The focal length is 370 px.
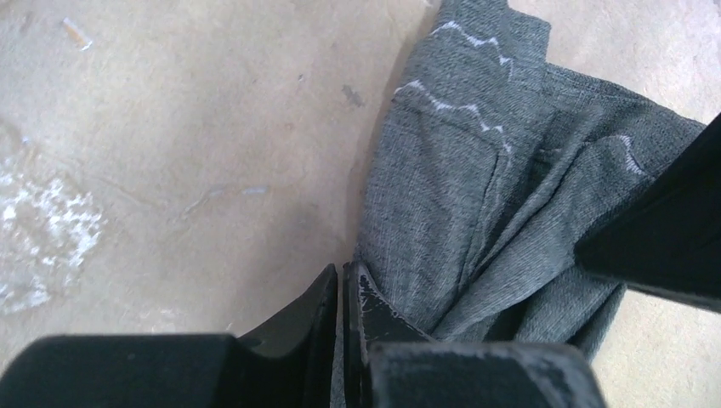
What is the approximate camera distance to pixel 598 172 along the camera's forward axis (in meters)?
0.14

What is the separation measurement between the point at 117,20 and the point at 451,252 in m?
0.14

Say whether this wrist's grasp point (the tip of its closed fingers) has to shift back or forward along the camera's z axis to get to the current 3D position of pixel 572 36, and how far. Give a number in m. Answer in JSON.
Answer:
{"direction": "forward", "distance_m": 0.032}

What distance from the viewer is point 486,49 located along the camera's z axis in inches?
5.91

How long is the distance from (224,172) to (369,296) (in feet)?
0.23

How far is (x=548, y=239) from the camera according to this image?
14.2 cm

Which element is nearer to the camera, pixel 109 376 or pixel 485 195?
pixel 109 376

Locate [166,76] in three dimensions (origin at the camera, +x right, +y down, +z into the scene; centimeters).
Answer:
(-6.8, -4.5, 12.3)

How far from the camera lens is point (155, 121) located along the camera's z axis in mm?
124

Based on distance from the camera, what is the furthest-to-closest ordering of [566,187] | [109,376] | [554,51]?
[554,51] → [566,187] → [109,376]

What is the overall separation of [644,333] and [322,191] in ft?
0.73

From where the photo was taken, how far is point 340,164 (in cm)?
14.7

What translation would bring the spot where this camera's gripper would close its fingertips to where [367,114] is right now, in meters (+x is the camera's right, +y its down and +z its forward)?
(0.008, -0.063, 0.001)

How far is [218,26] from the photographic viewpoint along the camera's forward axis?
0.416ft

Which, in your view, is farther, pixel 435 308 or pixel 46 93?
pixel 435 308

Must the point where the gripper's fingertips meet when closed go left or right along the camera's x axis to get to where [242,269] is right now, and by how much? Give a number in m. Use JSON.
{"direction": "left", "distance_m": 0.039}

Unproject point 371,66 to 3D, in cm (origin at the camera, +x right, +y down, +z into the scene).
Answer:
(0.2, -5.7, 14.7)

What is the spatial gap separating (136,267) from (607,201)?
17.5 centimetres

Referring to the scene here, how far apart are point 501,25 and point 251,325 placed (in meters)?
0.16

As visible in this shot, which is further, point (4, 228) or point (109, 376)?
point (4, 228)

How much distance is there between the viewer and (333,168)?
147 millimetres

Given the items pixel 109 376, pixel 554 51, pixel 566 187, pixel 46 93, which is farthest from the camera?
pixel 554 51

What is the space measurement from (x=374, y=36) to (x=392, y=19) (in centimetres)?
1.1

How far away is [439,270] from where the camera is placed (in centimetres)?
14.5

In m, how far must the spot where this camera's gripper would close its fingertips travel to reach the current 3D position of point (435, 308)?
0.04

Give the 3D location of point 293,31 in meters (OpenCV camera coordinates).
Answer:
(-0.027, -0.065, 0.135)

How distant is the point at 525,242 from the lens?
0.14 metres
